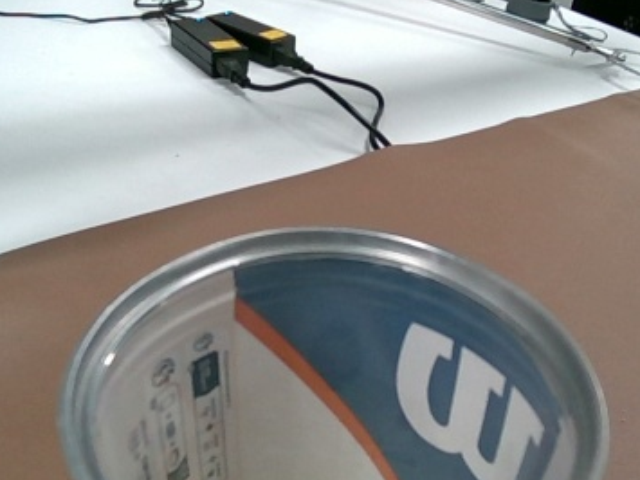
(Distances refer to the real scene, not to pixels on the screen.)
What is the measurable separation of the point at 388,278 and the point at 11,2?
35.35 inches

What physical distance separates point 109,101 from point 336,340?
23.21 inches

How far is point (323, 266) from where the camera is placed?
0.493 ft

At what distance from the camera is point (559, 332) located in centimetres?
12.8

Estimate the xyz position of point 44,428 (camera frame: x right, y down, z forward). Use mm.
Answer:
(-132, 91, 339)

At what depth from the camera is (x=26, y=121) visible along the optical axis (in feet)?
2.09

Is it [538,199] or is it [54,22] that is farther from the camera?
[54,22]

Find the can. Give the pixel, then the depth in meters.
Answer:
(332, 457), 0.163 meters

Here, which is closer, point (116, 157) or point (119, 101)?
point (116, 157)

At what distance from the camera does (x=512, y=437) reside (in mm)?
136

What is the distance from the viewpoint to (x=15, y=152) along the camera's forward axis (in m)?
0.59

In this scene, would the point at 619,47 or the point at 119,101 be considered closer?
the point at 119,101

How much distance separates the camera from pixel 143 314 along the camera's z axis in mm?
132

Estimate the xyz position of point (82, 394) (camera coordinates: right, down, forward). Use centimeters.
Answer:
(-3.8, 2.5, 11.4)

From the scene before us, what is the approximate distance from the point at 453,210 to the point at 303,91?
0.27 meters

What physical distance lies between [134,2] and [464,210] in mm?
600

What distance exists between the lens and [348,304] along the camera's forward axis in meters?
0.15

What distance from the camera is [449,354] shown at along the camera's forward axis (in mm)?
147
